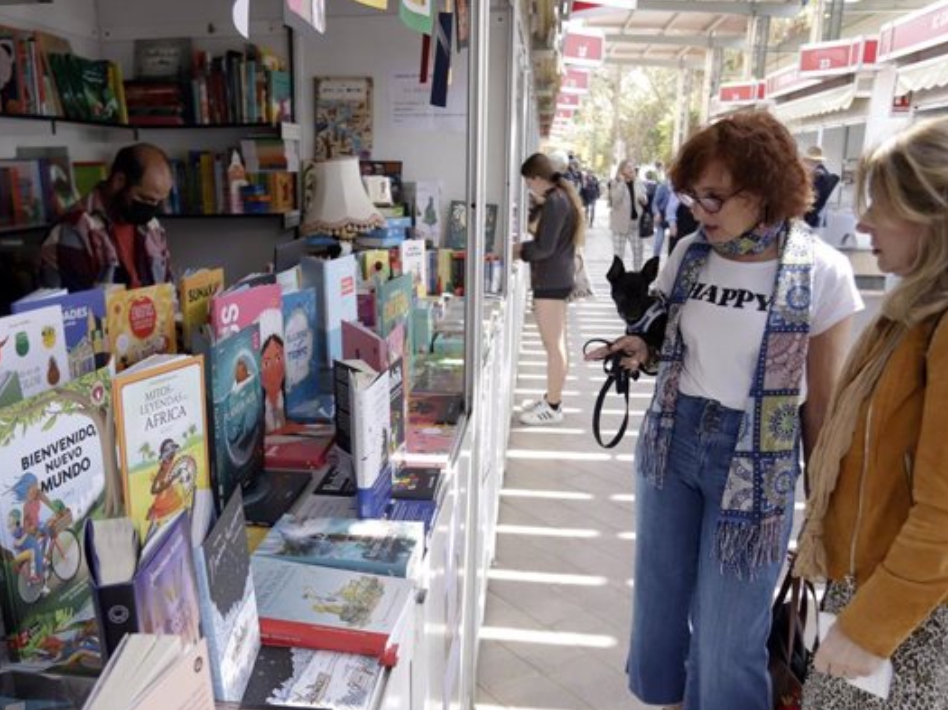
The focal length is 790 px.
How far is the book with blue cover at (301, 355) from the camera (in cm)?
195.6
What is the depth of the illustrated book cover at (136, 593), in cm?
67.6
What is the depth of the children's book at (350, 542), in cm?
123.3
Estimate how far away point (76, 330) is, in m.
1.268
